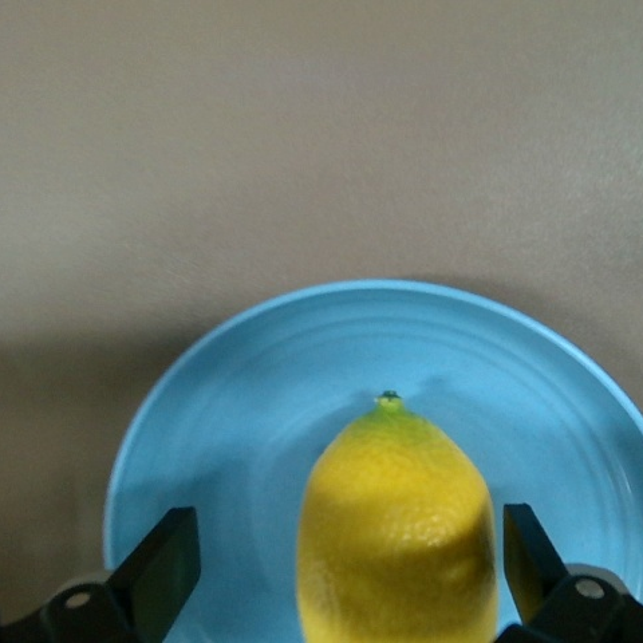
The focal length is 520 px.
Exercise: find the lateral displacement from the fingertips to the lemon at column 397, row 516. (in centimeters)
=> Right: 1.3 cm
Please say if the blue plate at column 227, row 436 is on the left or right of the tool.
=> Left
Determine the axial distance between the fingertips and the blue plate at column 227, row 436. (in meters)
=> Roughly 0.028 m
